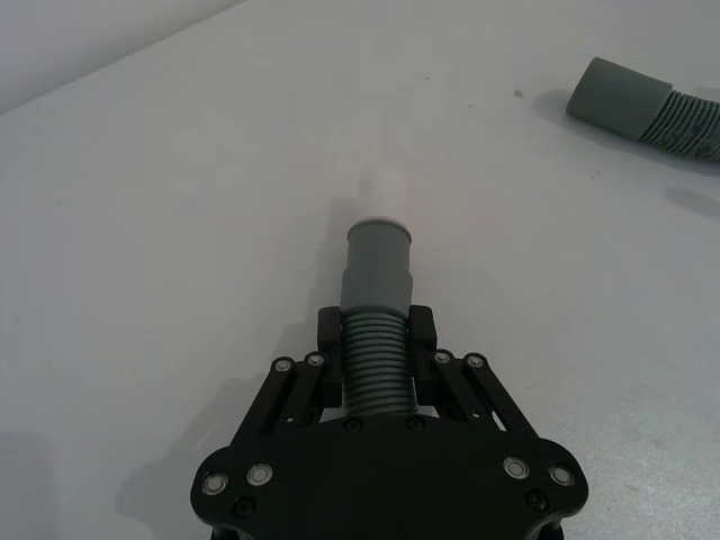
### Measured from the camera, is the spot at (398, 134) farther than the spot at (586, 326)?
Yes

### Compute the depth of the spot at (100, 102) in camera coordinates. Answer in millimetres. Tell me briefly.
Close to 240 mm.

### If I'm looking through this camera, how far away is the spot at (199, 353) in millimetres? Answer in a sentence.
Its depth is about 166 mm.

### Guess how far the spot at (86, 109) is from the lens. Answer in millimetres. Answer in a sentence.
It's 237 mm away.

